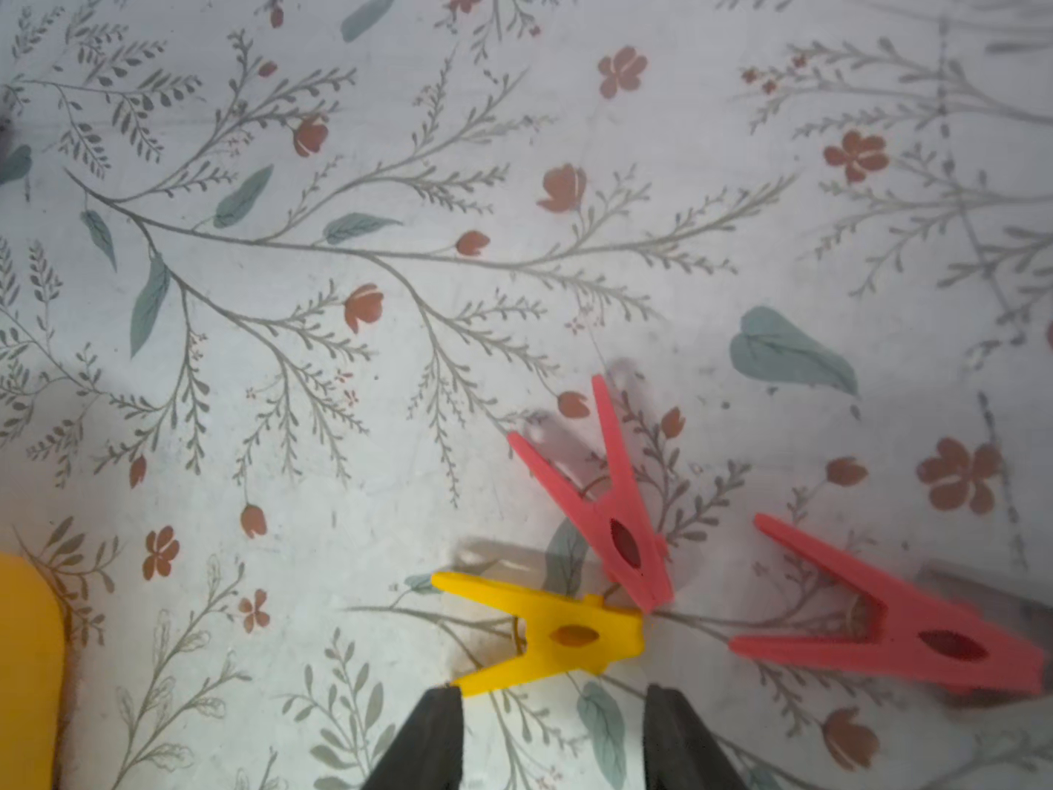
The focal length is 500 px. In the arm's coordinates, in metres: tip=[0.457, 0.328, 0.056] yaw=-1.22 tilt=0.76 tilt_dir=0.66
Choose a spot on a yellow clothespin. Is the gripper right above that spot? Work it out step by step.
Yellow clothespin: at (561, 637)
Spot straight below the gripper: (589, 687)
Gap right in the image ≈ -0.005 m
Gap up in the image ≈ 0.012 m
Image right, in the arm's axes = (cos(yaw), sin(yaw)) = (cos(-1.22), sin(-1.22)) = (0.344, -0.939)
Image up, in the arm's axes = (-sin(yaw), cos(yaw)) = (0.939, 0.344)
Move = gap right * image right + gap up * image up = -0.005 * (0.344, -0.939) + 0.012 * (0.939, 0.344) = (0.010, 0.009) m
Target = tip + move = (0.457, 0.328) + (0.010, 0.009) = (0.467, 0.337) m
Length of the move = sqrt(0.010^2 + 0.009^2) = 0.013 m
Lined up (within 0.02 m)? 0.013 < 0.02, so yes
